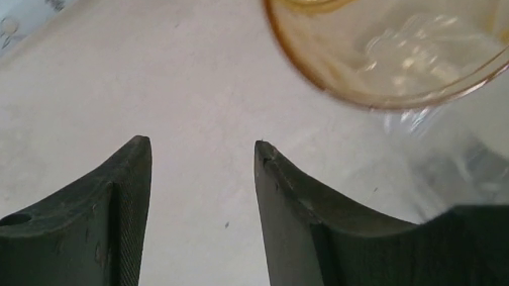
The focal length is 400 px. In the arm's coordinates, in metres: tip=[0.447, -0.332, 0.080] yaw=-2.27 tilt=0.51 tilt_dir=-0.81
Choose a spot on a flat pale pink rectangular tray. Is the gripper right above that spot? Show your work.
Flat pale pink rectangular tray: pixel (132, 86)
Going straight down, the gripper lands at: (195, 91)
Gap right in the image ≈ -0.032 m
Gap up in the image ≈ 0.004 m
Image right, in the arm's axes = (cos(yaw), sin(yaw)) = (cos(-2.27), sin(-2.27)) = (-0.644, -0.765)
Image up, in the arm's axes = (-sin(yaw), cos(yaw)) = (0.765, -0.644)
Move = gap right * image right + gap up * image up = -0.032 * (-0.644, -0.765) + 0.004 * (0.765, -0.644) = (0.024, 0.022) m
Goal = tip + move = (0.447, -0.332) + (0.024, 0.022) = (0.471, -0.310) m
Length of the move = sqrt(0.024^2 + 0.022^2) = 0.033 m
Lined up (within 0.02 m)? 0.033 >= 0.02, so no
